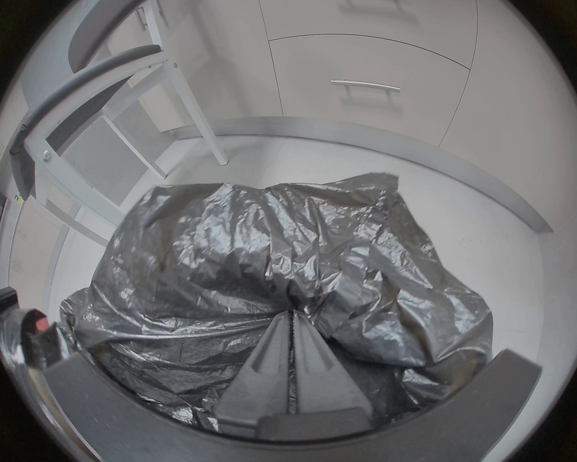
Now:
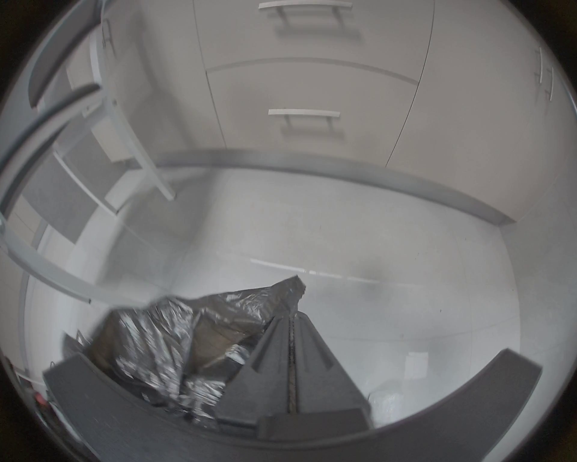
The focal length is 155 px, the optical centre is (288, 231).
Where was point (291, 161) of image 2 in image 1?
[345, 135]
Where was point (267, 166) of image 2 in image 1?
[320, 138]
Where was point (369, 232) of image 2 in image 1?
[421, 209]
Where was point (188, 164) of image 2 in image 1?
[240, 134]
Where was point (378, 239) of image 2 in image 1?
[429, 218]
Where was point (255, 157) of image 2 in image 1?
[309, 129]
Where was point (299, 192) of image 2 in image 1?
[352, 164]
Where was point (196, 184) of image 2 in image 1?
[248, 151]
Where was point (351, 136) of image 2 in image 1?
[409, 111]
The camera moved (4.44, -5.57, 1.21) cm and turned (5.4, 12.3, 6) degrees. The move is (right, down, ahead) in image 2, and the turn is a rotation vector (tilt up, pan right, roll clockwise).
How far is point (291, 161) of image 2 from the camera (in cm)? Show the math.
Match in image 1: (345, 135)
Lens distortion: too large to triangulate
Depth ≈ 49.1 cm
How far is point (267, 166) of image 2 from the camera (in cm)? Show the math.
Match in image 1: (320, 138)
Lens distortion: too large to triangulate
Depth ≈ 52.8 cm
